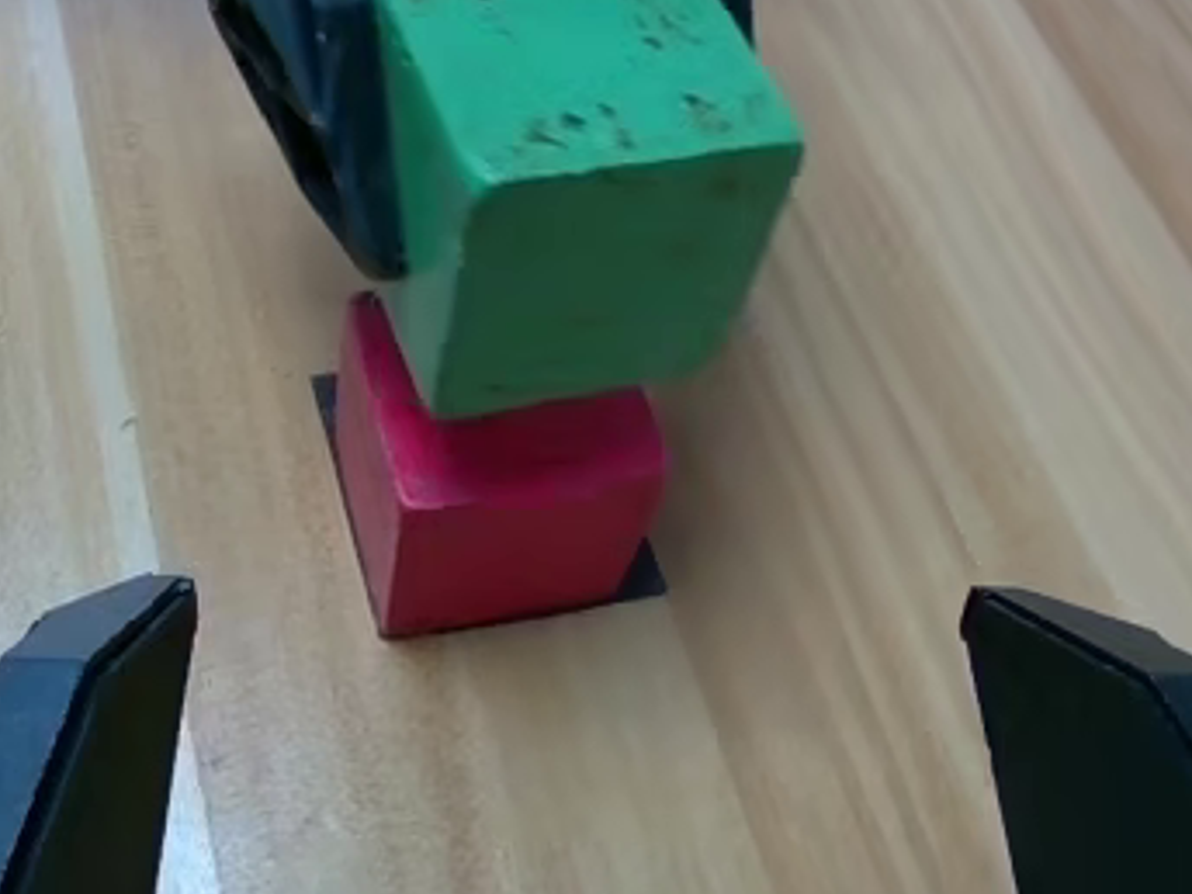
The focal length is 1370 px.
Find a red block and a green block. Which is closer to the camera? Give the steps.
Red block: pixel (490, 514), depth ≈ 19.3 cm
Green block: pixel (597, 147), depth ≈ 14.6 cm
Depths: 14.6 < 19.3
Closer to the camera: green block
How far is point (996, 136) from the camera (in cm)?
30.0
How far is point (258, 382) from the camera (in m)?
0.242
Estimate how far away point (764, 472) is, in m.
0.247
